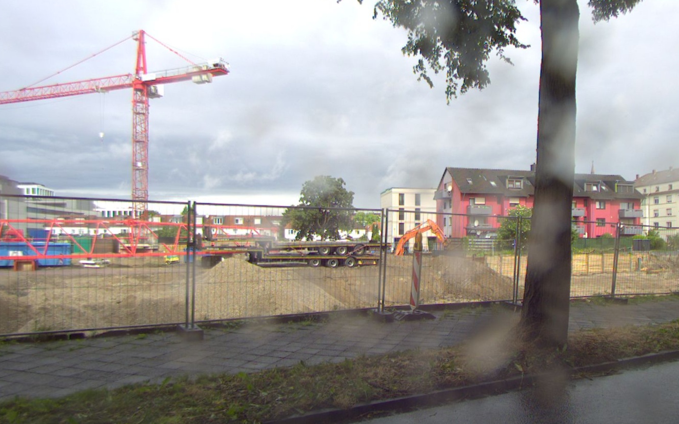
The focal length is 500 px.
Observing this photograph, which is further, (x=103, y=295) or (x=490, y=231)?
(x=490, y=231)

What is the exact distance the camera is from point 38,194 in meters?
7.03

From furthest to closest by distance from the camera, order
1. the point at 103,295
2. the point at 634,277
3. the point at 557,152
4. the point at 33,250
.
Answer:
the point at 634,277 → the point at 33,250 → the point at 103,295 → the point at 557,152

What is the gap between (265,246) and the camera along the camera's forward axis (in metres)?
34.9

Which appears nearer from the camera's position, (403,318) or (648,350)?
(648,350)

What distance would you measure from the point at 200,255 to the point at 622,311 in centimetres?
3018

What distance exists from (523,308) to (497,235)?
190ft

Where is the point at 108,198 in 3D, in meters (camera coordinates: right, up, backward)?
(-3.25, 0.17, -7.48)

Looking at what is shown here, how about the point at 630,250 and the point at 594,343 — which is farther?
the point at 630,250

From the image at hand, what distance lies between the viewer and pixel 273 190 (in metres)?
34.9

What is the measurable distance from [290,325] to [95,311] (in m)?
13.6

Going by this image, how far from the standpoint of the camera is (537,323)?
6493mm

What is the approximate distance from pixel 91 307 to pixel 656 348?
1883cm

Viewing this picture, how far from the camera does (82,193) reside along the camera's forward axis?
7.25m

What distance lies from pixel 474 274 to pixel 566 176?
109 ft

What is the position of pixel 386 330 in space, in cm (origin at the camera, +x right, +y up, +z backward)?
(91, -216, -942)

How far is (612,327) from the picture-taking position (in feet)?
26.9

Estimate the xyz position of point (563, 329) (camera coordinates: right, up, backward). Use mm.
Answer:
(3509, -1768, -7548)

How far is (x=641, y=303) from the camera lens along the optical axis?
11.3 meters

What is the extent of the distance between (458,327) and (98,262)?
32726mm

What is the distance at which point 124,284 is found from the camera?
22.2 m

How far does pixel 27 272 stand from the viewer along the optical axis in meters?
26.2

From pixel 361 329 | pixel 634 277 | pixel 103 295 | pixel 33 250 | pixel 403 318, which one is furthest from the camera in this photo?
pixel 634 277
